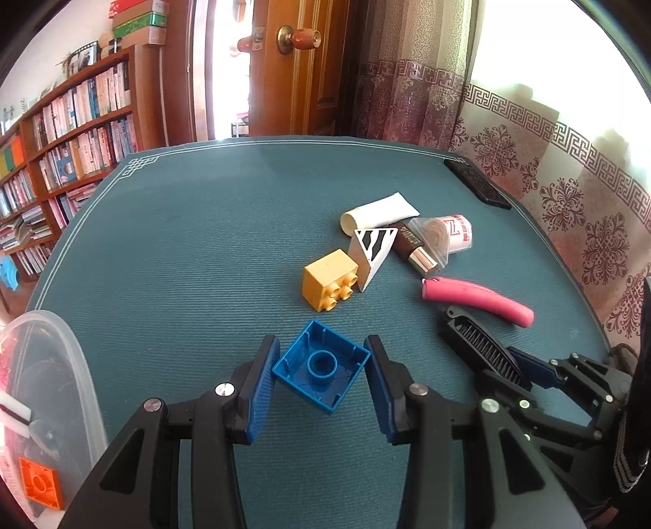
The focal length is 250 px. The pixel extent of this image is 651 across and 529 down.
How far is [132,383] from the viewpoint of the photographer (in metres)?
0.12

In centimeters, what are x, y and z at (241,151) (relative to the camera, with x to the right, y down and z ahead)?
(-13.0, -20.8, 36.0)

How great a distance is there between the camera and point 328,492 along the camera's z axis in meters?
0.10

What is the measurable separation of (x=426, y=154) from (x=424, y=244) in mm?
366

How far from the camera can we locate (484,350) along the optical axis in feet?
0.48

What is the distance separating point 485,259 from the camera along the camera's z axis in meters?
0.24

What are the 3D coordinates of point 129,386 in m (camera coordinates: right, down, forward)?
(-0.127, 0.072, 0.118)

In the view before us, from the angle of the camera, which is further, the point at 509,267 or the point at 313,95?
the point at 313,95

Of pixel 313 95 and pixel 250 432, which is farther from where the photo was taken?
pixel 313 95

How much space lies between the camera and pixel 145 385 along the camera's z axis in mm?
122

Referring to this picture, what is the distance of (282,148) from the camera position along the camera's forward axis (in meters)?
0.38

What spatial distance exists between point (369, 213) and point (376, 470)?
0.679 feet

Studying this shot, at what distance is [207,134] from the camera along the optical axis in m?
1.11

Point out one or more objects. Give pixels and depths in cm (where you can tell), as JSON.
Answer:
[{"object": "orange brick", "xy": [39, 482]}, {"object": "white tube", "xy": [380, 214], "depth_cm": 23.3}, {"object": "black comb", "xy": [481, 349], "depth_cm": 14.8}, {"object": "blue toy brick", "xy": [321, 372]}, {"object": "clear plastic container", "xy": [44, 407]}]

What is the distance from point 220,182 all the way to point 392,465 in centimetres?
33.9

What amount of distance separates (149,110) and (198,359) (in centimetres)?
109.0

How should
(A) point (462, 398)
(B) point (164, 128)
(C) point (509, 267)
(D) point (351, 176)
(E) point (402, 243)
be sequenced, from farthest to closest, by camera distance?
(B) point (164, 128) > (D) point (351, 176) > (C) point (509, 267) > (E) point (402, 243) > (A) point (462, 398)

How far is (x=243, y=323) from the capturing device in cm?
16.4
